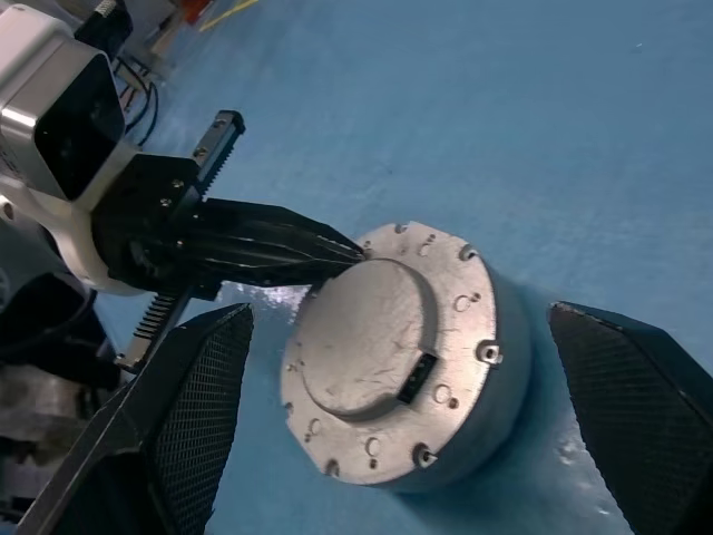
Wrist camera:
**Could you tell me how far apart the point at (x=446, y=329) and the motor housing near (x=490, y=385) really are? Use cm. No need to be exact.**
2

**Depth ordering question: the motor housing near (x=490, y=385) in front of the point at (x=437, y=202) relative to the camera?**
yes

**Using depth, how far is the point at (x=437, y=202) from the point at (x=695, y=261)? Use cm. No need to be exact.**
12

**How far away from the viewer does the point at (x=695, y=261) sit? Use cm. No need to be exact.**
14

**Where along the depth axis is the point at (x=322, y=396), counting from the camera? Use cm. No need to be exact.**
15

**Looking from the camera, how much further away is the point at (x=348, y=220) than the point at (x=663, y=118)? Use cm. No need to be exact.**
11

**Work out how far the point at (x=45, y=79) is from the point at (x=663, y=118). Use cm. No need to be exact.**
21

